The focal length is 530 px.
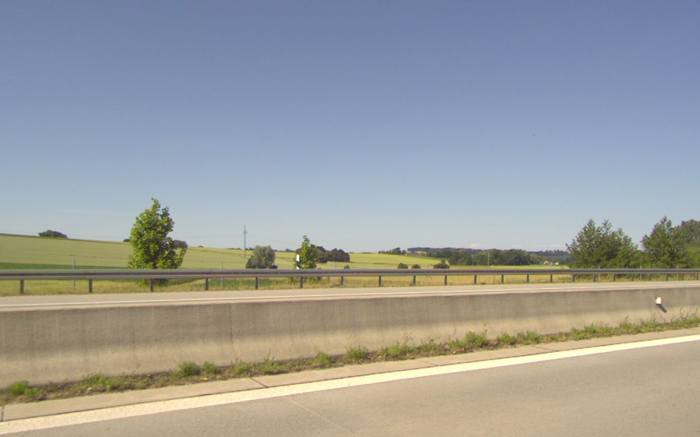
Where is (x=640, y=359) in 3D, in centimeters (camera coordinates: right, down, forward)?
(399, 189, 767)

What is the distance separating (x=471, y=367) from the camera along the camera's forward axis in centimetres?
675

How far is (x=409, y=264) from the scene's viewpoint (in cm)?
2481

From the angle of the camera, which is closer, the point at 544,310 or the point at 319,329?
the point at 319,329

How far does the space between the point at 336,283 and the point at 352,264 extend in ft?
3.98

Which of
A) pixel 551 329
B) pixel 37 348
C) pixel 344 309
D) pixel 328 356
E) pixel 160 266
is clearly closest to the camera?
pixel 37 348

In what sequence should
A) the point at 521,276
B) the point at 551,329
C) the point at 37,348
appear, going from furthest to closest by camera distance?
the point at 521,276 → the point at 551,329 → the point at 37,348

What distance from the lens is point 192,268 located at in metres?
18.8

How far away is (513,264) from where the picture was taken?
28.9 meters

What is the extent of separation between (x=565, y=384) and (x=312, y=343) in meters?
3.02

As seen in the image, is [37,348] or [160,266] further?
[160,266]

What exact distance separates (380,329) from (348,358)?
3.17ft

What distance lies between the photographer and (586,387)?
19.7ft

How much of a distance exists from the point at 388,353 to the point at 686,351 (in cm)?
470

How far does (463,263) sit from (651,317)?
1521 centimetres

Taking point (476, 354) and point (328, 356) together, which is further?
point (476, 354)

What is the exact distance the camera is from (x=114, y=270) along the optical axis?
679 inches

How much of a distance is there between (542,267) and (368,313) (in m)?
24.7

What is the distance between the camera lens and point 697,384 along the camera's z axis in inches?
250

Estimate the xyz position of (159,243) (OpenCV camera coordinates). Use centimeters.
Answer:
(-843, 105, 2303)

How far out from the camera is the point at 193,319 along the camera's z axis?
618 cm

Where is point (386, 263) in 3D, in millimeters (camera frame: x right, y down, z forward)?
(1602, 1954, 23908)

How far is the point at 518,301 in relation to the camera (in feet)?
31.5
